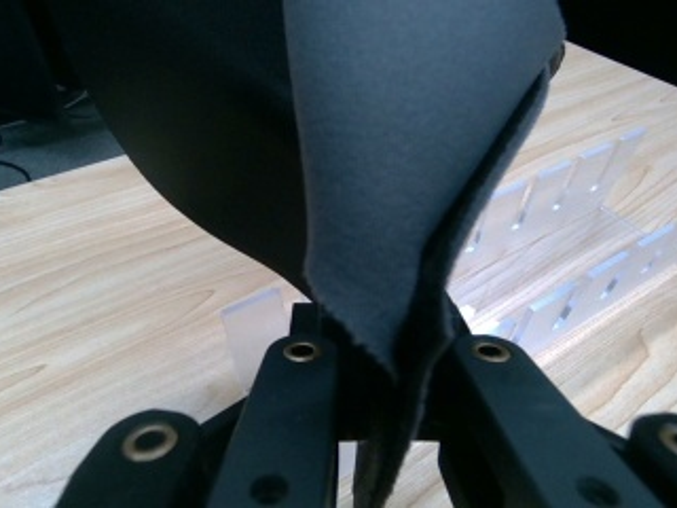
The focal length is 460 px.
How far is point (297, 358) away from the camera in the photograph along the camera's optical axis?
3.00 inches

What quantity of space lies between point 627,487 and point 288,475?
3.7cm

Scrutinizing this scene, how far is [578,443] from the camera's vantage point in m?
0.06

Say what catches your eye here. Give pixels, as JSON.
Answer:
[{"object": "cloth", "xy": [405, 138]}]

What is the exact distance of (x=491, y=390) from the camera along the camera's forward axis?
6.8 centimetres

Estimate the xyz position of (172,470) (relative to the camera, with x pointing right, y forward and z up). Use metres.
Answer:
(-0.020, 0.054, -0.026)

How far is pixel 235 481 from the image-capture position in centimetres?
5.1

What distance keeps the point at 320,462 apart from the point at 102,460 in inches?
1.06

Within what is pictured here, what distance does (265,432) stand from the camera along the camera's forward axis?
0.06 meters

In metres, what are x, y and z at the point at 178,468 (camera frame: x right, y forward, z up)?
(-0.019, 0.055, -0.026)

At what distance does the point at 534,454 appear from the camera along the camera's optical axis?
0.183 feet

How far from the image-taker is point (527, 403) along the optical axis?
6.5 cm

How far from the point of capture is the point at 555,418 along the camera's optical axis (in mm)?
62
